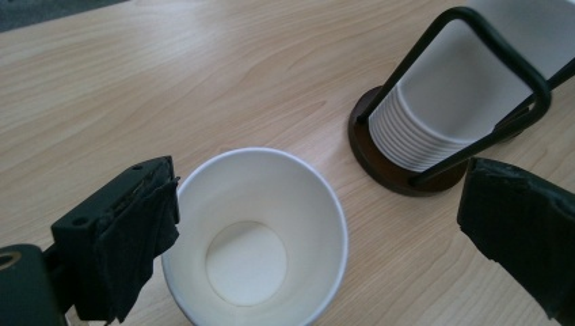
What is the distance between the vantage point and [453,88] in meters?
0.169

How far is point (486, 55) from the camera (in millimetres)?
147

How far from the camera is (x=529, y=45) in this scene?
0.135m

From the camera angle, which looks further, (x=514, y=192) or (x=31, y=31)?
(x=31, y=31)

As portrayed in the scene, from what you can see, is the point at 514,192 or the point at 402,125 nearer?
the point at 514,192

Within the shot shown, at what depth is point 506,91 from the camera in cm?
15.5

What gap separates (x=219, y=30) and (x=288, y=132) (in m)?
0.129

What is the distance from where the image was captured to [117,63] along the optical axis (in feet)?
0.816

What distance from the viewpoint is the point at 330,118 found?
26.0 cm

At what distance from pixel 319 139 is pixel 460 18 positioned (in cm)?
13.3

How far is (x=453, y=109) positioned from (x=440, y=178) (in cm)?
8.1

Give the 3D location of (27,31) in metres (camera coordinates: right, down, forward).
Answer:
(-0.219, -0.110, 0.247)

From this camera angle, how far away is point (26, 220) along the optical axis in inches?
7.27

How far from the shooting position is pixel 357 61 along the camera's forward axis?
299 mm

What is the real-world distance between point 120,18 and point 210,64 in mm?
99

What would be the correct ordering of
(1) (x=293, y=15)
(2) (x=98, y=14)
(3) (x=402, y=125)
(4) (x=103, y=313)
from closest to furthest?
(4) (x=103, y=313) < (3) (x=402, y=125) < (2) (x=98, y=14) < (1) (x=293, y=15)

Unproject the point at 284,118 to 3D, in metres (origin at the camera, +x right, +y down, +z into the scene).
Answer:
(-0.002, -0.037, 0.252)

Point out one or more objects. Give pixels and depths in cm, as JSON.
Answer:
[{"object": "white paper cup", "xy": [254, 238], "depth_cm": 20.3}]
